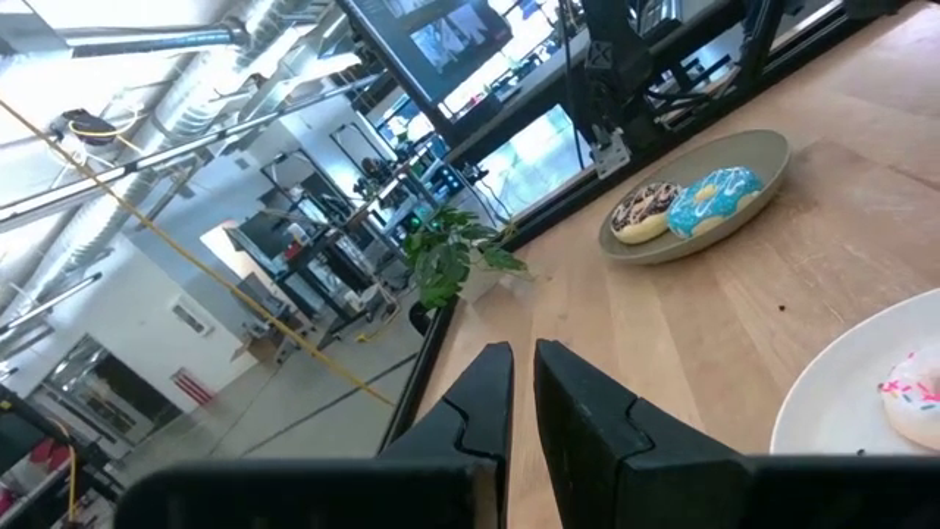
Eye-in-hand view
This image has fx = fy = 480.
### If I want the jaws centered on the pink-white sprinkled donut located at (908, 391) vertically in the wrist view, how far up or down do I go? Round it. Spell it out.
six centimetres down

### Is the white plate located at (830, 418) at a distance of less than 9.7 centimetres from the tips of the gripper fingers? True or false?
false

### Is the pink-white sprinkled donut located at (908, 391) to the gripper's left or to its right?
right

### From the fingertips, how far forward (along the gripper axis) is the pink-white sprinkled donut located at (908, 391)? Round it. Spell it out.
eight centimetres

